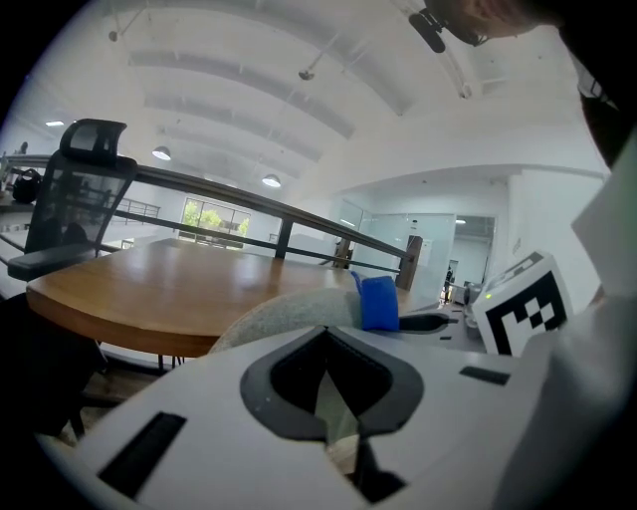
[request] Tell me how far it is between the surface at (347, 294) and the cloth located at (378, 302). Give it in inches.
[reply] approx. 1.5 in
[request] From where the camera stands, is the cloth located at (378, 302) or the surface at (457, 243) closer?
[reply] the cloth located at (378, 302)
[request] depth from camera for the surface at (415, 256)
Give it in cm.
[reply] approx. 166.6 cm
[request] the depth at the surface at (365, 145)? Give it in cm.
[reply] approx. 255.0 cm
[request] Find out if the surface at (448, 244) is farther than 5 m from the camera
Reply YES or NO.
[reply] NO
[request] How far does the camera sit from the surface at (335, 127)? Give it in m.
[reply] approx. 2.777 m
